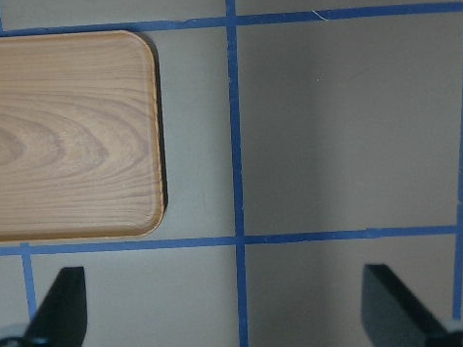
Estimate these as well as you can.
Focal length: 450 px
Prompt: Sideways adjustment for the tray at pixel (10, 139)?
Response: Around 20.5 cm to the left.

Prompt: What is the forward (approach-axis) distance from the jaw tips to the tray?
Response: That'd be 33.2 cm.

